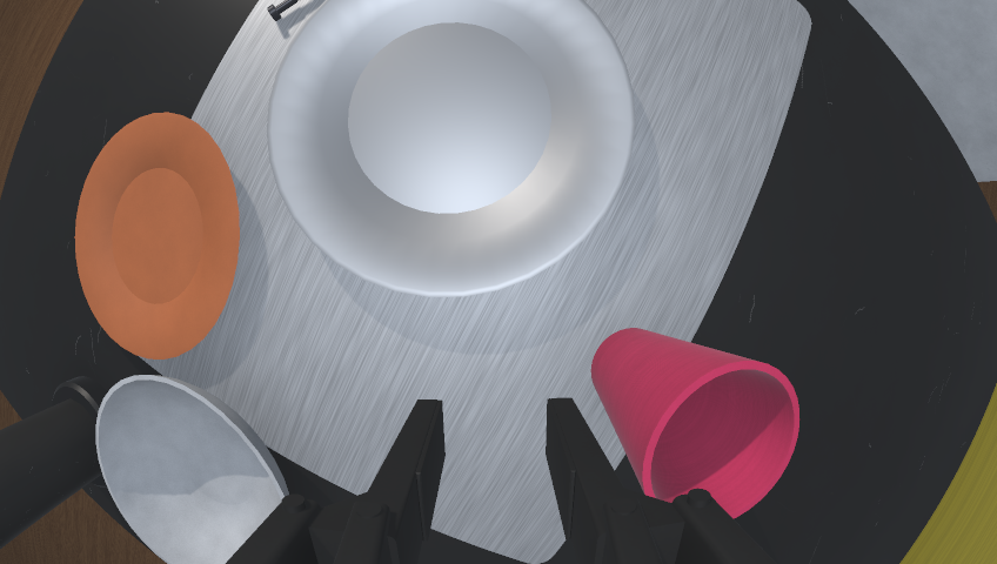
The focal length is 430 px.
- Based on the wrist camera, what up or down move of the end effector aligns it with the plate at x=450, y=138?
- 11.2 cm up
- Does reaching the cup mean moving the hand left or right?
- right
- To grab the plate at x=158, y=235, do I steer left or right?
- left
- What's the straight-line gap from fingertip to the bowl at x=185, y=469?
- approximately 25.7 cm
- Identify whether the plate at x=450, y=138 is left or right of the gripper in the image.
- left
